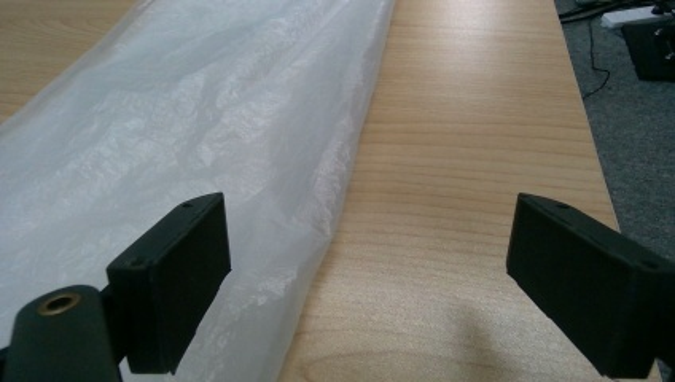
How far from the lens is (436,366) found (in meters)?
0.119

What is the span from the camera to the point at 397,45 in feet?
0.752

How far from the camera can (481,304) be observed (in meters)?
0.128

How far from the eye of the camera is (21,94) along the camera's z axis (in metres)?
0.240

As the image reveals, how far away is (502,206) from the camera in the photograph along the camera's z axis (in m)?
0.152

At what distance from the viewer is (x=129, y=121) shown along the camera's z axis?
0.207m

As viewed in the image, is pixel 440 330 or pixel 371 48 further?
pixel 371 48

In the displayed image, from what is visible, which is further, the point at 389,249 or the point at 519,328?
the point at 389,249

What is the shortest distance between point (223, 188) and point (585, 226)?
0.145 metres

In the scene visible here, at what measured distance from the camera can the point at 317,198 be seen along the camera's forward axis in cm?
15.8

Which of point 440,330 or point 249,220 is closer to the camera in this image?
point 440,330

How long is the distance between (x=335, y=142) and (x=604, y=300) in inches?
5.03

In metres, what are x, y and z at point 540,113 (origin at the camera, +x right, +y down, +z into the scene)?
(0.107, -0.040, 0.180)

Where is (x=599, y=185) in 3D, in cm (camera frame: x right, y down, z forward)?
(11.7, -0.2, 15.3)

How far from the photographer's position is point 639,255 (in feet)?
0.211

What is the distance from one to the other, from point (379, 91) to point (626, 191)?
38.50 inches

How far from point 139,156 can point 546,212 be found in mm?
192
